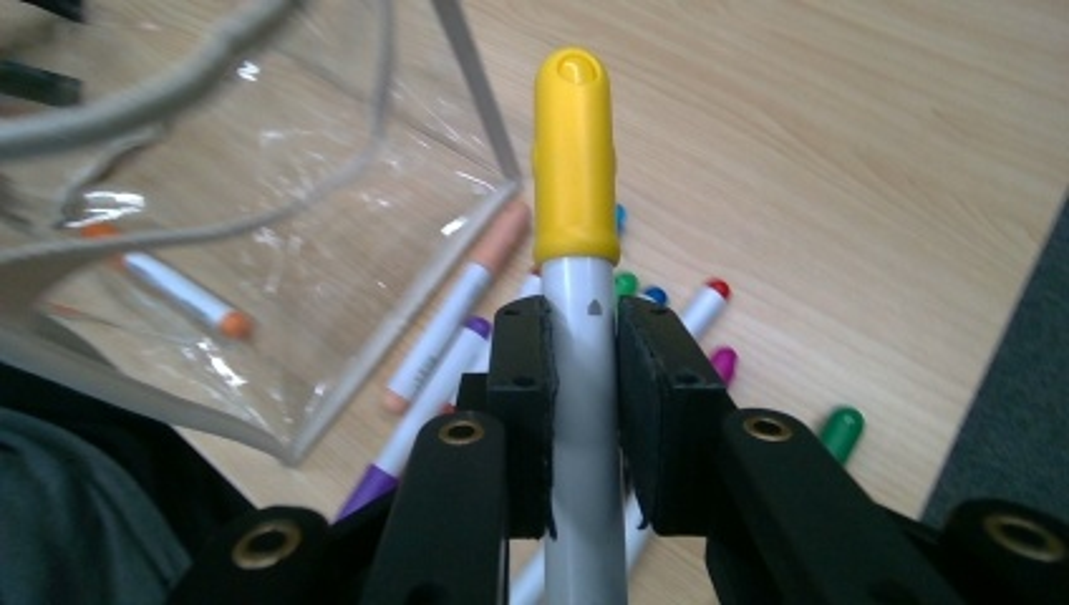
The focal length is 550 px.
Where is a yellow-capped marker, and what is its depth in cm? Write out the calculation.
Position in the image: (573, 157)
Endpoints: (532, 157), (613, 155)
Size in pixels = sqrt((613 - 532)^2 + (157 - 155)^2) = 81 px
Actual size: about 1.9 cm
Distance from the camera = focal length * actual size / size in pixels = 550 * 1.9 / 81 = 12.9 cm
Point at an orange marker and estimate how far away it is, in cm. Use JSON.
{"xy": [210, 308], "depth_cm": 29.7}
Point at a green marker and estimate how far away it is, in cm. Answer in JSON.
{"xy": [840, 434], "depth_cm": 25.0}
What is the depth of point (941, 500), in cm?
82.6
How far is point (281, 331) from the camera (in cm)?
30.4
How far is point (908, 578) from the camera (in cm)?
4.9
